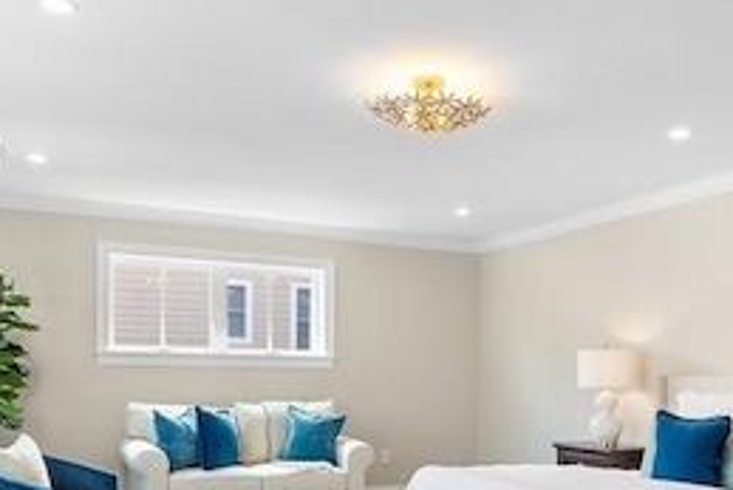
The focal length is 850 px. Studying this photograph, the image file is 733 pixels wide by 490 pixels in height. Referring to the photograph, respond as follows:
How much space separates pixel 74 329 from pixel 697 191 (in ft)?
14.9

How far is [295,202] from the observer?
6369mm

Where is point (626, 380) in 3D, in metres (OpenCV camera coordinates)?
(1.79, 0.93, 5.60)

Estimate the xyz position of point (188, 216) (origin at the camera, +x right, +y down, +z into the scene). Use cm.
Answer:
(-136, -18, 686)

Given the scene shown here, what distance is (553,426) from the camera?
261 inches

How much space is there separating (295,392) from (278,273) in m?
1.02

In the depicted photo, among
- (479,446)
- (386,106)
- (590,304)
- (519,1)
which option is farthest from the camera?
(479,446)

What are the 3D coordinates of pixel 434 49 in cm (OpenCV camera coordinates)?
(28, -74, 347)

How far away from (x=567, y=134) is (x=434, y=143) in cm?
72

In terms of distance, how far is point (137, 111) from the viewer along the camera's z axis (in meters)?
4.41

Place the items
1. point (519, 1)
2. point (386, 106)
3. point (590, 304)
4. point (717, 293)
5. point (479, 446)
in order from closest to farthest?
point (519, 1)
point (386, 106)
point (717, 293)
point (590, 304)
point (479, 446)

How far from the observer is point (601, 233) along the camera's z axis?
6.33 metres

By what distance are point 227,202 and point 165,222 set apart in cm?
70

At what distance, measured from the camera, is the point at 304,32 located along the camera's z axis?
11.0 feet

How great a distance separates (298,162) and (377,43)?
1879mm

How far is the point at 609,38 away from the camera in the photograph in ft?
10.8

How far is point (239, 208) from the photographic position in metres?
6.64

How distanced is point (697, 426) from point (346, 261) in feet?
12.8

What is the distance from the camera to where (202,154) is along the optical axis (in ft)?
16.9

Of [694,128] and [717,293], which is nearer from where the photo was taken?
[694,128]

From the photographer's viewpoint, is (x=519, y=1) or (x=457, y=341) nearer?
(x=519, y=1)

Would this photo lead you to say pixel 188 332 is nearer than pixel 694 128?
No

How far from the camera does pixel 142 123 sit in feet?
15.0
